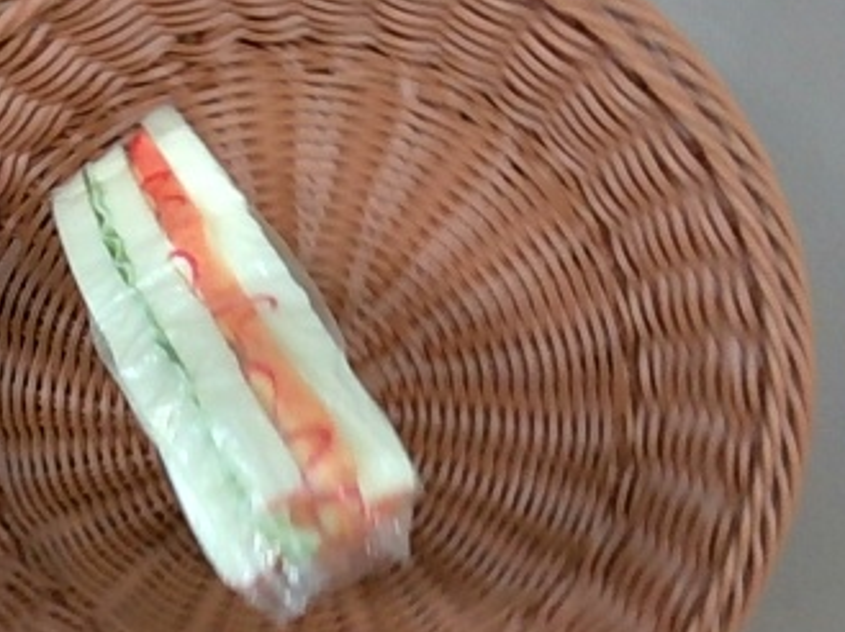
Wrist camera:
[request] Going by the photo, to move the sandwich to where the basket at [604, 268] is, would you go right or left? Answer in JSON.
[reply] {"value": "right"}
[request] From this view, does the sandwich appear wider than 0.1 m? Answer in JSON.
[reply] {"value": false}
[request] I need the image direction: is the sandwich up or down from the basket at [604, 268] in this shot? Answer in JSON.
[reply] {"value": "down"}
